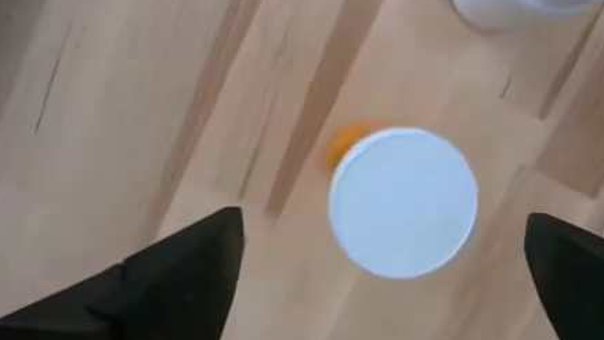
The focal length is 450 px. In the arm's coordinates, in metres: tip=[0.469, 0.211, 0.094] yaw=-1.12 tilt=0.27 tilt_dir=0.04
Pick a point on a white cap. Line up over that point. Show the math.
White cap: pixel (405, 203)
Going straight down, the gripper lands at: (380, 216)
Error right in the picture ≈ 0.007 m
Error up in the picture ≈ 0.003 m
Picture right, in the arm's axes = (cos(yaw), sin(yaw)) = (cos(-1.12), sin(-1.12)) = (0.436, -0.900)
Picture up, in the arm's axes = (-sin(yaw), cos(yaw)) = (0.900, 0.436)
Move = error right × picture right + error up × picture up = 0.007 × (0.436, -0.900) + 0.003 × (0.900, 0.436) = (0.006, -0.005) m
New position = tip + move = (0.469, 0.211) + (0.006, -0.005) = (0.475, 0.206) m
Length of the move = √(0.006² + (-0.005)²) = 0.008 m
Lined up already (within 0.02 m)? 0.008 < 0.02, so yes
